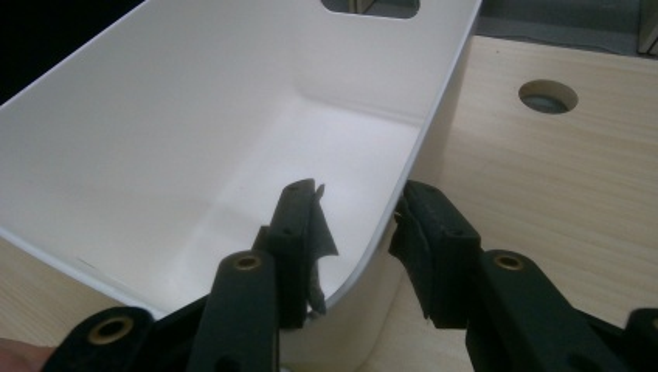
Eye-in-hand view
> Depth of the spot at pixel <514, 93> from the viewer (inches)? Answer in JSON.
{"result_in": 12.4}
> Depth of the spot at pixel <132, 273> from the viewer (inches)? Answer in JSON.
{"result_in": 9.1}
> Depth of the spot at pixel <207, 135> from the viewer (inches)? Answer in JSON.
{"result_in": 10.9}
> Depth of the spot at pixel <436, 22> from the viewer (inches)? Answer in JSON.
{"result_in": 9.8}
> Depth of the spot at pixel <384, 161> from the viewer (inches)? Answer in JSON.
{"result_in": 11.3}
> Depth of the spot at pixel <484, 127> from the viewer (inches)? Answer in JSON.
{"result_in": 11.7}
